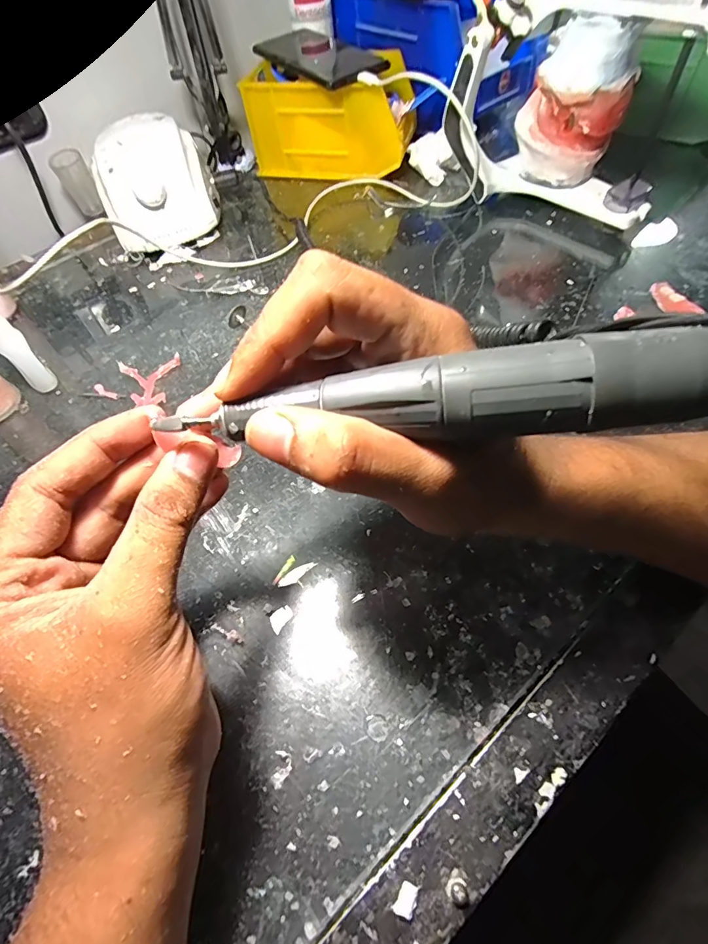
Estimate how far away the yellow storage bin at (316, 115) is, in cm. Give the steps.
Endpoints: (238, 90), (415, 130)
True size ≈ 20.4 cm
Apparent size = √((415 − 238)² + (130 − 90)²) = 181 px
Focal length ≈ 450 px
Depth = focal length × true size ÷ apparent size = 450 × 20.4 ÷ 181 = 50.7 cm
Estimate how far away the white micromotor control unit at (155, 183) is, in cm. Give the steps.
Endpoints: (128, 116), (178, 246)
True size ≈ 14.1 cm
Apparent size = √((178 − 128)² + (246 − 116)²) = 139 px
Depth = focal length × true size ÷ apparent size = 450 × 14.1 ÷ 139 = 45.6 cm
